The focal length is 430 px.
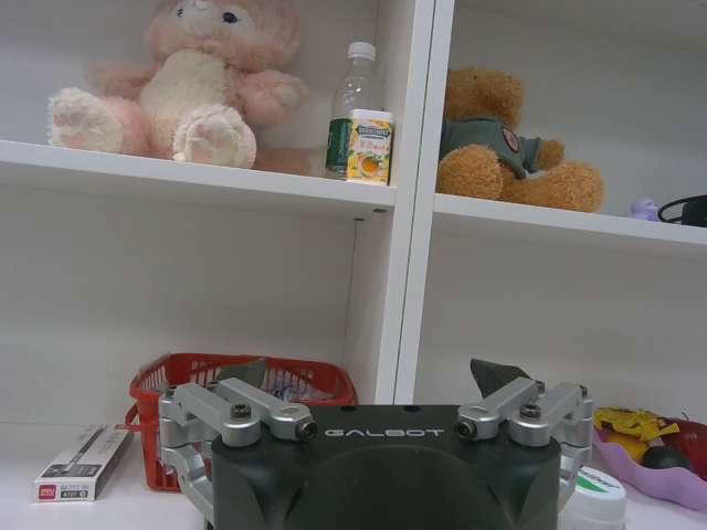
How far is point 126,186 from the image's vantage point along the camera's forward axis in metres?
0.449

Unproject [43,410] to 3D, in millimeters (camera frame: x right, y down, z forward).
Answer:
(-424, 198, 596)

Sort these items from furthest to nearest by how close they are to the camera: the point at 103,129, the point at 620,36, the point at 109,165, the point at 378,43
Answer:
the point at 620,36, the point at 378,43, the point at 103,129, the point at 109,165

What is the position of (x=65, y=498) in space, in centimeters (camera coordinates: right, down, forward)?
(-28.5, 23.3, 43.2)

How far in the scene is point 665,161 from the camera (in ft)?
2.329

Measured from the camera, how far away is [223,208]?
600 mm

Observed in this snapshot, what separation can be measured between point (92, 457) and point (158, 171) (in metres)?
0.337

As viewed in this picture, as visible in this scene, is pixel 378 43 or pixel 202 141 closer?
pixel 202 141

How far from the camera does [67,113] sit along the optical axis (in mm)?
395

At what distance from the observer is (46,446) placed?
0.540 metres

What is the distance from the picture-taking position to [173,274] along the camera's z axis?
24.04 inches

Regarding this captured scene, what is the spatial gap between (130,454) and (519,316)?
588 millimetres

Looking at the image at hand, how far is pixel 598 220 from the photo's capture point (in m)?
0.440

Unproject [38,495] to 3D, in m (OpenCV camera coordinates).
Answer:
(-0.309, 0.227, 0.427)

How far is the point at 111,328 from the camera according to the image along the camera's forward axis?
60.3 cm

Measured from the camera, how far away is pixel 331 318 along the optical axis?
645mm

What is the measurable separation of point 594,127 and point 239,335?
646 millimetres

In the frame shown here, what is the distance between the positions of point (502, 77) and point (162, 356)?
57.7cm

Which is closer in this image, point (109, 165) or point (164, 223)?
point (109, 165)

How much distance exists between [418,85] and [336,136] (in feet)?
0.398

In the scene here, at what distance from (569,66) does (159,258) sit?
691 millimetres

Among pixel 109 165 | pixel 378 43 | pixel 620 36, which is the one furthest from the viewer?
pixel 620 36

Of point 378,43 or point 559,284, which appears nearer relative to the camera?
point 378,43
